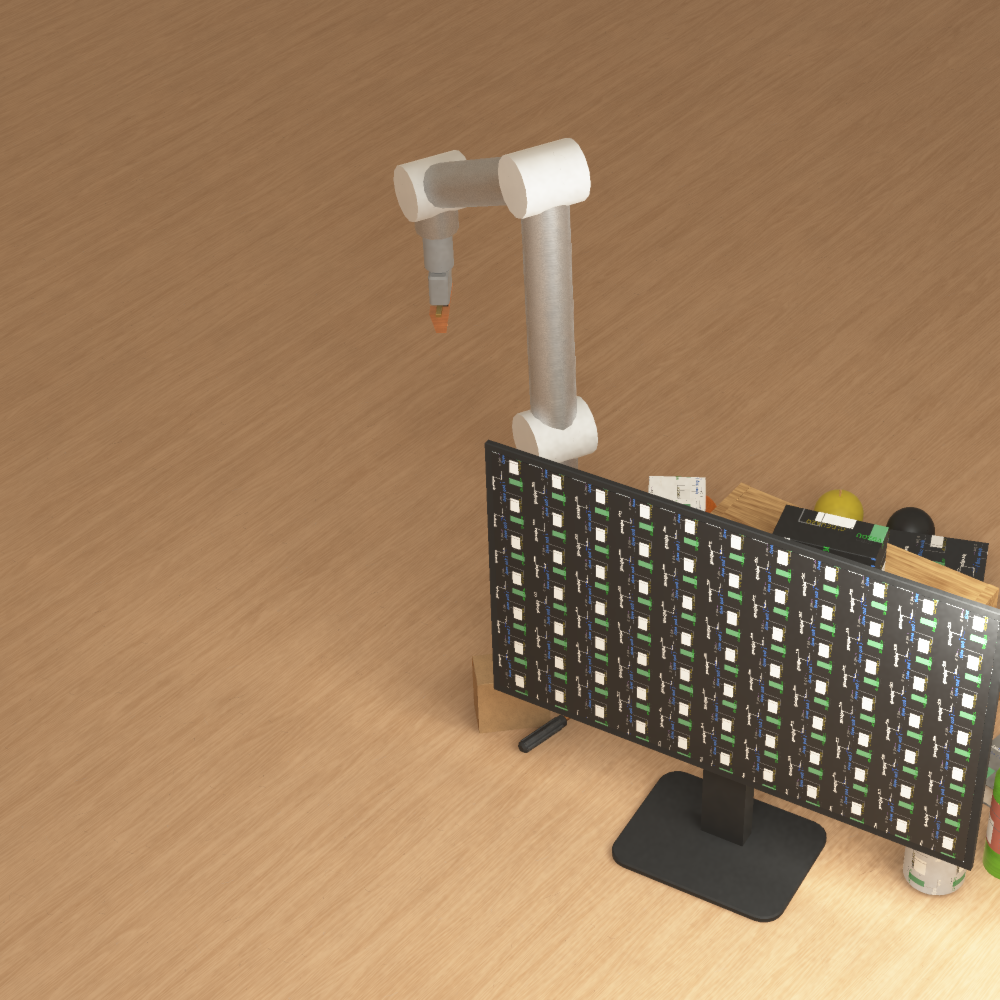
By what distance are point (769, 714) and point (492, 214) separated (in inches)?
59.38

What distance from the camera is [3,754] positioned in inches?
114.80

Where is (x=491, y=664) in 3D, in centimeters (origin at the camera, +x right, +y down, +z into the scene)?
(-1.1, 20.5, 289.7)

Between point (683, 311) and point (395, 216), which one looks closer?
point (683, 311)

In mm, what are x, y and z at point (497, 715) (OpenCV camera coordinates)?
(-3, 270, 2906)

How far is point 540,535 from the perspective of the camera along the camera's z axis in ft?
8.555

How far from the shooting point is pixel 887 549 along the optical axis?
2.879 m

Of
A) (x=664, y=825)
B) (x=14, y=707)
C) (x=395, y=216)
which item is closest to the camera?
(x=664, y=825)

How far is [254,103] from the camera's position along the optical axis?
4184mm

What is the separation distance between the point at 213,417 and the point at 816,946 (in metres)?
1.294

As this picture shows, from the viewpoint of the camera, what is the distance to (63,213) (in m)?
3.910

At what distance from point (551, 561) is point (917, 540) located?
0.689 meters

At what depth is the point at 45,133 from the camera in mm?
4120

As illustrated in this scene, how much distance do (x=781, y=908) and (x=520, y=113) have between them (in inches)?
74.16

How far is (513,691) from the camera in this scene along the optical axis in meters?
2.789

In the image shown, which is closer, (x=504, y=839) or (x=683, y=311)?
(x=504, y=839)

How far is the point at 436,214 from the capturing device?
327.4 cm
